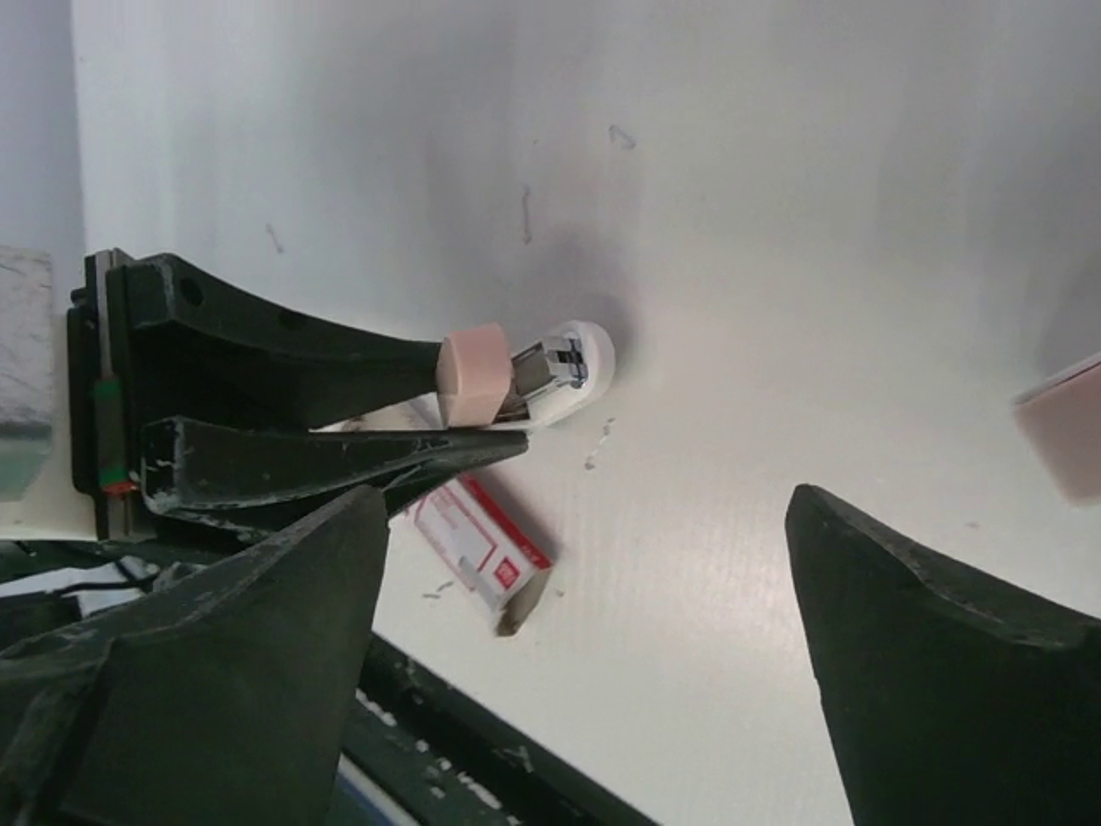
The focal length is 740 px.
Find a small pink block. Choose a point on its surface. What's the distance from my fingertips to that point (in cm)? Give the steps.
Where the fingertips would meet: at (585, 499), depth ≈ 14.9 cm
Small pink block: at (473, 365), depth ≈ 21.8 cm
Ahead = object depth - fingertip depth = 21.8 - 14.9 = 6.9 cm
Right of the fingertips ≈ -3.4 cm
Down from the fingertips ≈ -3.1 cm
Distance = √(ahead² + right² + down²) = √(6.9² + (-3.4)² + (-3.1)²) = 8.3 cm
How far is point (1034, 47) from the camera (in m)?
0.163
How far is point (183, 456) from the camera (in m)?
0.176
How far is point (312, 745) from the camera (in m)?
0.109
